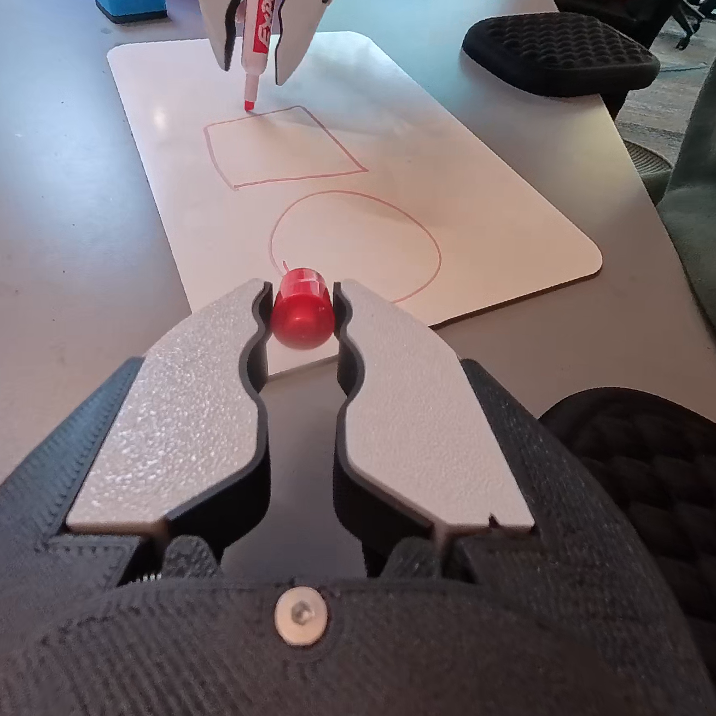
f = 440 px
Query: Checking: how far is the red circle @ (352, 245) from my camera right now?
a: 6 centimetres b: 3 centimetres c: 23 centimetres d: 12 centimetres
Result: c: 23 centimetres
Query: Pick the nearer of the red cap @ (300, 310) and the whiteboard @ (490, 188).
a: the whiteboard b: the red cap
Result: b: the red cap
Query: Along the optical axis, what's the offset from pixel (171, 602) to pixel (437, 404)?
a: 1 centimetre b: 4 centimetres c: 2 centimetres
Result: b: 4 centimetres
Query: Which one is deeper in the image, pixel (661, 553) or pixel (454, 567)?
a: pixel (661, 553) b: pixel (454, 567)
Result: a: pixel (661, 553)
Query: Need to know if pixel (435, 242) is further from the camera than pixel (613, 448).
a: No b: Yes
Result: b: Yes
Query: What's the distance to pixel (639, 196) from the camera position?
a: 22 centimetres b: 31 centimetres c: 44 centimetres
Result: b: 31 centimetres
